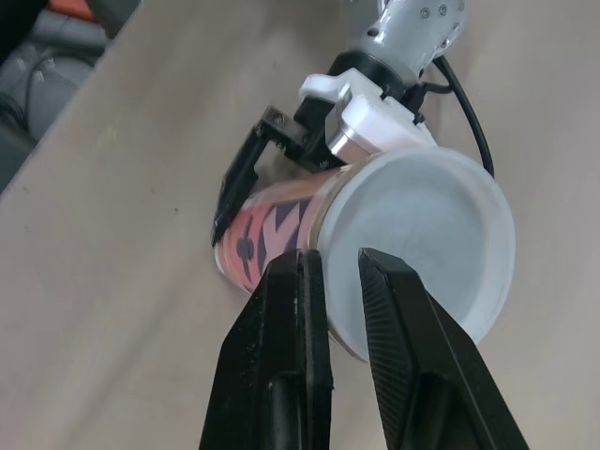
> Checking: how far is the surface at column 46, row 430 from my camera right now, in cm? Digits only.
20.4
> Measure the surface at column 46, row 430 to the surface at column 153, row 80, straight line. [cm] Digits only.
20.8
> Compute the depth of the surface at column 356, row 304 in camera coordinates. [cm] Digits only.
10.7
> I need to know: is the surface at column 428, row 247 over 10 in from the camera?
No.
